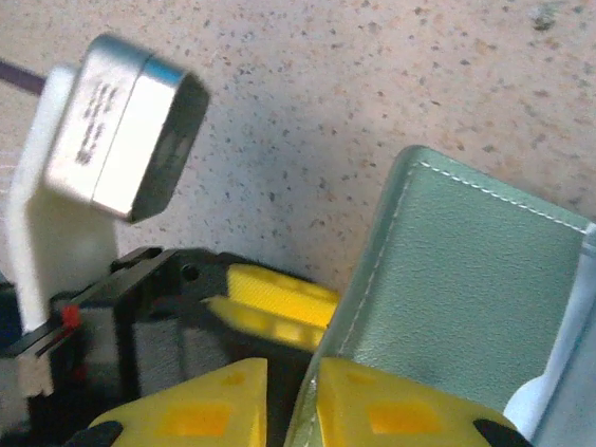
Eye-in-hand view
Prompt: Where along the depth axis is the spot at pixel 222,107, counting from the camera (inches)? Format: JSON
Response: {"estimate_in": 7.9}

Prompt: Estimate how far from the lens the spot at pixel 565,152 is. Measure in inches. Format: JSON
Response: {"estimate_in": 4.8}

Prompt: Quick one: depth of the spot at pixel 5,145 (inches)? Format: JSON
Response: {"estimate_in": 14.3}

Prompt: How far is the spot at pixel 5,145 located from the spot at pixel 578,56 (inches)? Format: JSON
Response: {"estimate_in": 16.6}

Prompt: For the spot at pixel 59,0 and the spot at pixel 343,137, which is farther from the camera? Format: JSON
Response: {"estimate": "spot at pixel 59,0"}

